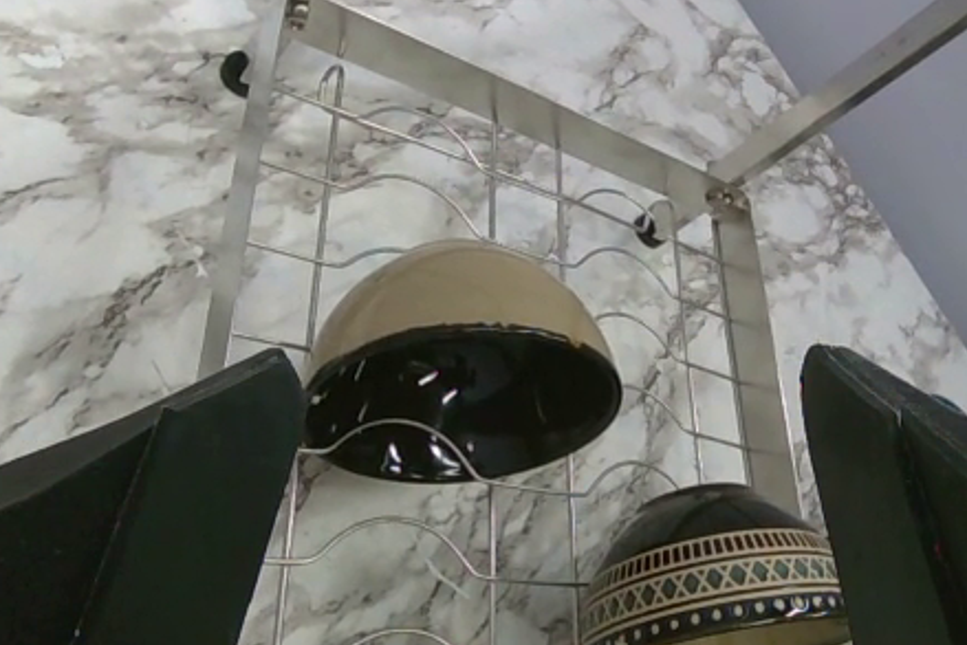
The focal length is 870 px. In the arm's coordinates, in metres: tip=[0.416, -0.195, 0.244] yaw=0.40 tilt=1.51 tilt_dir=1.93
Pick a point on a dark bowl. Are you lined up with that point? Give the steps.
Dark bowl: at (527, 388)
Where the gripper would land if it went straight down: (165, 618)
Error right in the picture ≈ 0.088 m
Error up in the picture ≈ 0.080 m
Picture right, in the arm's axes = (cos(yaw), sin(yaw)) = (cos(0.40), sin(0.40)) = (0.921, 0.389)
Picture up, in the arm's axes = (-sin(yaw), cos(yaw)) = (-0.389, 0.921)
Move = error right * picture right + error up * picture up = 0.088 * (0.921, 0.389) + 0.080 * (-0.389, 0.921) = (0.050, 0.108) m
New position = tip + move = (0.416, -0.195) + (0.050, 0.108) = (0.466, -0.087) m
Distance to move = sqrt(0.050^2 + 0.108^2) = 0.119 m
Lined up (within 0.02 m)? 0.119 >= 0.02, so no
